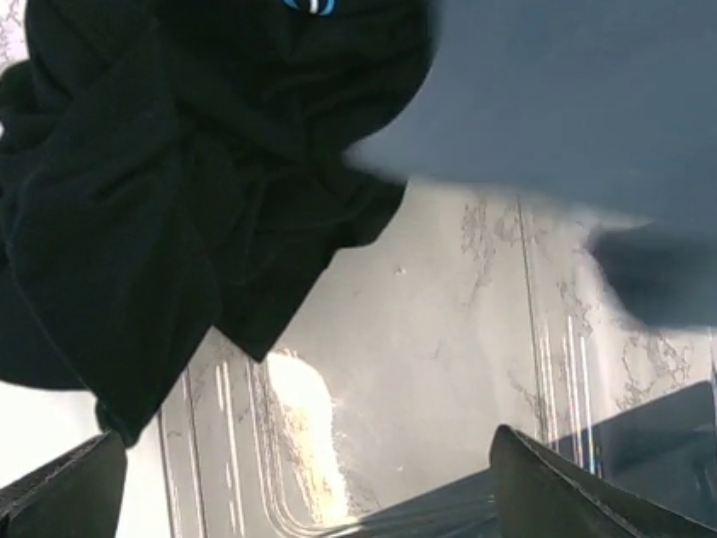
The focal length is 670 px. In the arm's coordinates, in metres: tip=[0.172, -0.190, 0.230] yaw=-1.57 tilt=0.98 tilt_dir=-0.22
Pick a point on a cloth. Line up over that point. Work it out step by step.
Cloth: pixel (164, 189)
Where the gripper would land: (187, 430)
Error right in the image ~ -0.023 m
Error up in the image ~ 0.089 m
Image right, in the arm's axes = (cos(yaw), sin(yaw)) = (cos(-1.57), sin(-1.57)) = (0.001, -1.000)
Image up, in the arm's axes = (-sin(yaw), cos(yaw)) = (1.000, 0.001)
Move = error right * image right + error up * image up = -0.023 * (0.001, -1.000) + 0.089 * (1.000, 0.001) = (0.089, 0.023) m
Goal = tip + move = (0.172, -0.190) + (0.089, 0.023) = (0.261, -0.167) m
Length of the move = sqrt(0.089**2 + 0.023**2) = 0.092 m
Lined up already (within 0.02 m)? 0.092 >= 0.02, so no
